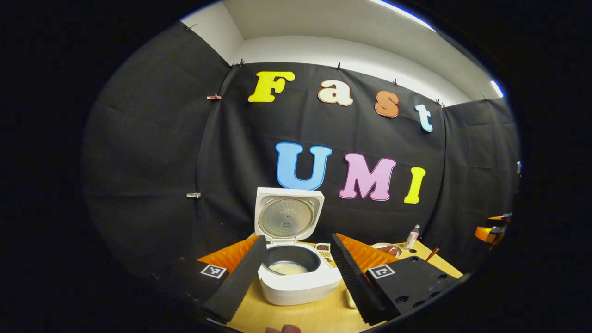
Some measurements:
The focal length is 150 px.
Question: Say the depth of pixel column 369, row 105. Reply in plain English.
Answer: About 0.807 m from the camera.

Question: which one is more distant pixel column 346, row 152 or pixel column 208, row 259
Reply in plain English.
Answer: Pixel column 346, row 152, I'd say.

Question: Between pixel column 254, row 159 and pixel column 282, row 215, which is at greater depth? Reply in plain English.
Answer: Pixel column 254, row 159.

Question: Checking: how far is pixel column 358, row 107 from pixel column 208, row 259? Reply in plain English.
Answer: I'd say 1.038 m.

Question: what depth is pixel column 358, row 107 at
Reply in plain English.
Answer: Somewhere near 0.827 m.

